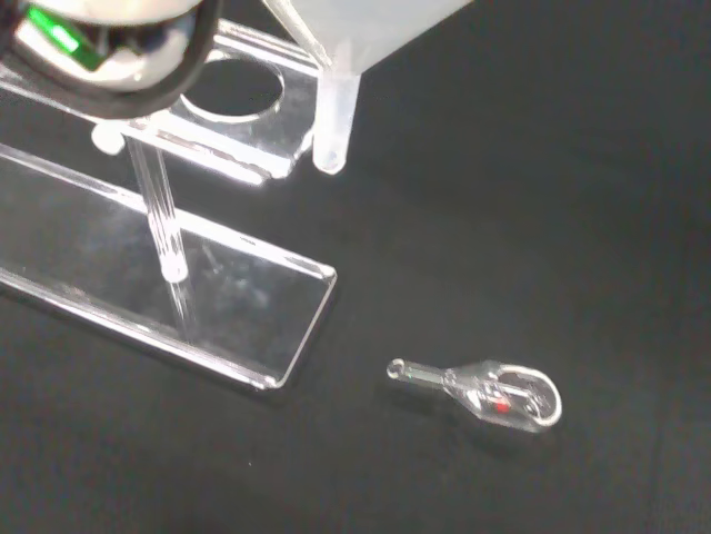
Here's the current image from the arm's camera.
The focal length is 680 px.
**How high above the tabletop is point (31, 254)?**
0.0 cm.

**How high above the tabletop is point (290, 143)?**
18.5 cm.

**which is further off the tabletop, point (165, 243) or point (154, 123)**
Point (154, 123).

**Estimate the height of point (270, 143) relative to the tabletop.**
18.4 cm.

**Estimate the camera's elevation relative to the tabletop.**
39.2 cm.

